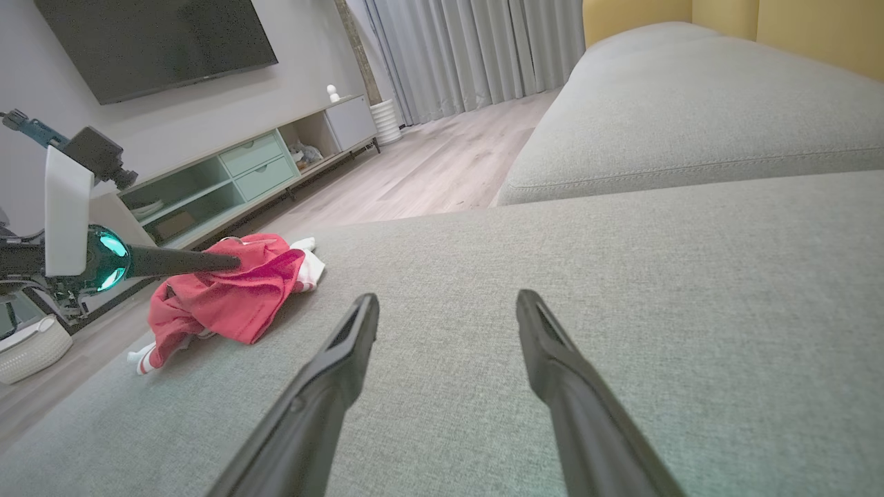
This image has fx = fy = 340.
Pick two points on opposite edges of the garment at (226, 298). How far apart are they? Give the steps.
True size ≈ 21.0 cm
Edge pixels: (138, 365), (308, 238)
Size in the image = sqrt((308 - 138)^2 + (365 - 238)^2) = 212 px
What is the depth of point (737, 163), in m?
0.395
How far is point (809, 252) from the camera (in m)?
0.176
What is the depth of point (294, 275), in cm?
29.6
